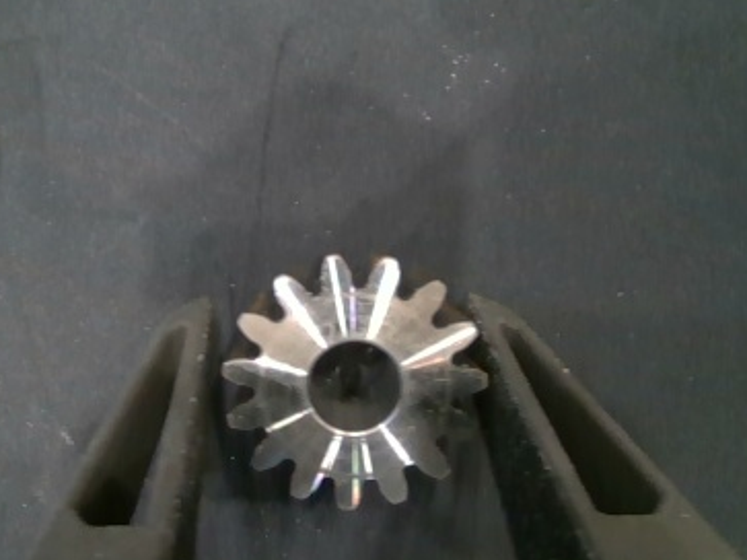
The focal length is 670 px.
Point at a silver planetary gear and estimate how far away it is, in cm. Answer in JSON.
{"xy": [357, 379], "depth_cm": 11.0}
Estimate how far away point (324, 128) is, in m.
0.124
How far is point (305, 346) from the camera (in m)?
0.108
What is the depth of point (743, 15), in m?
0.116
